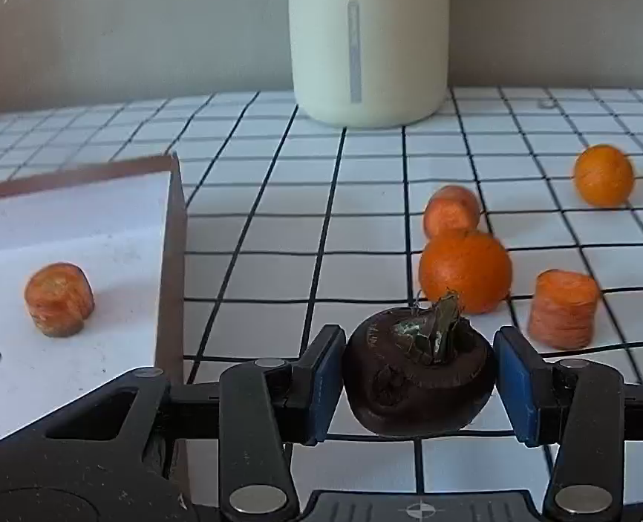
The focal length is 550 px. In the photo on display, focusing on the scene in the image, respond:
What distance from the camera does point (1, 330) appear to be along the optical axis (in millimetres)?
263

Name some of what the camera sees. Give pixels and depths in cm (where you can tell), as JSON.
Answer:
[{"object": "box", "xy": [171, 258]}, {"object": "dried stem", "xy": [438, 334], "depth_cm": 13.0}]

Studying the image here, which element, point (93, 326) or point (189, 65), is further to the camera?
point (189, 65)

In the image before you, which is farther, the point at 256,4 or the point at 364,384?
the point at 256,4

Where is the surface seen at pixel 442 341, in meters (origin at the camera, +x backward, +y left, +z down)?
(-0.130, -0.028, 0.020)

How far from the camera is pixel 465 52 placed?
1.680 ft

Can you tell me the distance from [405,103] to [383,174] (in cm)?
8.7

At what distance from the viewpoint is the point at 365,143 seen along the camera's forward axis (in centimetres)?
42.1

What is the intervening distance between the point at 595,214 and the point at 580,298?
120 mm

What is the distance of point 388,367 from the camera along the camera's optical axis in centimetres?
12.7

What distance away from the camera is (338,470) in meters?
0.19

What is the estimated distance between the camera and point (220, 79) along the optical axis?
0.56 m

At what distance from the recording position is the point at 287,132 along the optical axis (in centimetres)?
45.0

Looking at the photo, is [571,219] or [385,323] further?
[571,219]

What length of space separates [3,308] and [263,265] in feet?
0.51

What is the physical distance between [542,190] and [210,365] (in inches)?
9.28

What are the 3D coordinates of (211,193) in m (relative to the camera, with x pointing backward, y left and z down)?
(-0.375, 0.076, -0.045)

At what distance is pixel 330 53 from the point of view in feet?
1.33
